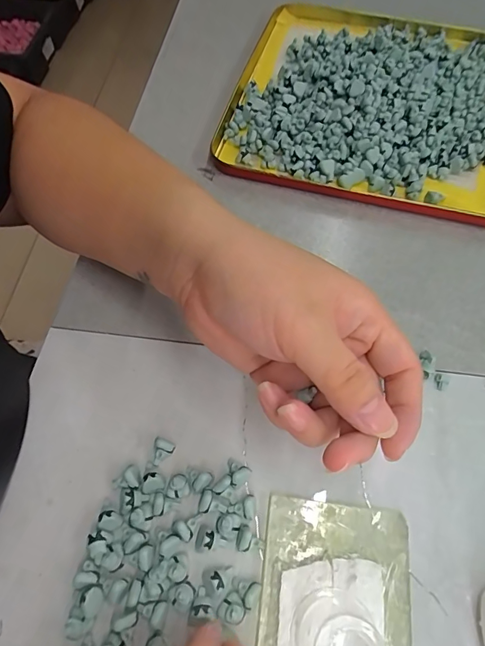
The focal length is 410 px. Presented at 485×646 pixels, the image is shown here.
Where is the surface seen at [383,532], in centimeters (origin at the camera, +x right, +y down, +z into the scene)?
(7.1, 10.6, 20.5)

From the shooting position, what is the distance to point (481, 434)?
0.228 meters

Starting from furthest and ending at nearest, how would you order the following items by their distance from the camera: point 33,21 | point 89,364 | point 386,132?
point 33,21
point 386,132
point 89,364

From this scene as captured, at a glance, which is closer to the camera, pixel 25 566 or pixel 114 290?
pixel 25 566

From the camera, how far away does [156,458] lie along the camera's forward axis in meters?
0.223

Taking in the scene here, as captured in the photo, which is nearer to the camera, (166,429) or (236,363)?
(236,363)

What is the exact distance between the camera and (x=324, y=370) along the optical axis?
16.2 cm

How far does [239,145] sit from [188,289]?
0.658 feet

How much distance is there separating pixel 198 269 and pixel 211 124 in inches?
11.48

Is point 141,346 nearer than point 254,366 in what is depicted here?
No

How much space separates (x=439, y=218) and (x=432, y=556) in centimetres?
22.3

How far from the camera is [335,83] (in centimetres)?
34.5

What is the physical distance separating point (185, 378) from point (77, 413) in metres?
0.065

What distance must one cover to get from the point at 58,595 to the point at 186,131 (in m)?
0.412

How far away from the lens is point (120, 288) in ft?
0.925

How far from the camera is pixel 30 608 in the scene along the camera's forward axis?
7.73 inches

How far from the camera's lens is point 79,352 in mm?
263

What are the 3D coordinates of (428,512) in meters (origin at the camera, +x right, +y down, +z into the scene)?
(0.096, 0.099, 0.211)

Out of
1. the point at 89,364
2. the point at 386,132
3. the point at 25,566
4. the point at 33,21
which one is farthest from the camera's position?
the point at 33,21

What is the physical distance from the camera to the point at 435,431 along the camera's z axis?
9.04 inches

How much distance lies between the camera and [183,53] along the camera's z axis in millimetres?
412

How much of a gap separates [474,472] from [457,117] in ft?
0.917

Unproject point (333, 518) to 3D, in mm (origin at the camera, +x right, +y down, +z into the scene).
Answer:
(46, 100, 208)
